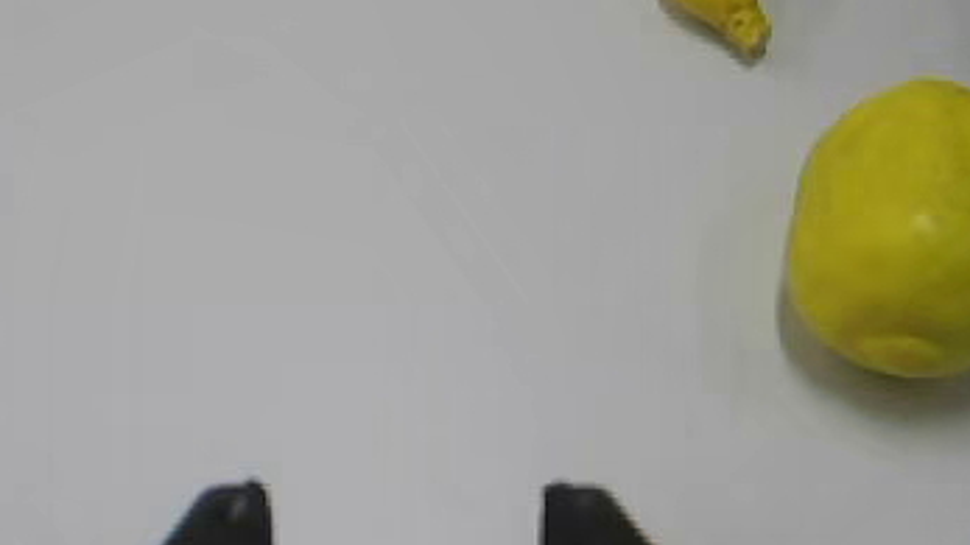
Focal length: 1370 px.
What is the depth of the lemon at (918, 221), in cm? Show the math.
Real span ≈ 8.1 cm
Opposite edges: (889, 371), (947, 81)
Apparent span = √((947 - 889)² + (371 - 81)²) = 296 px
Distance from the camera = focal length × real span / apparent span = 1370 × 8.1 / 296 = 37.5 cm
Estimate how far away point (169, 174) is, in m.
0.46
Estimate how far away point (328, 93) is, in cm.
47.8
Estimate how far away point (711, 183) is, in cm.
44.4
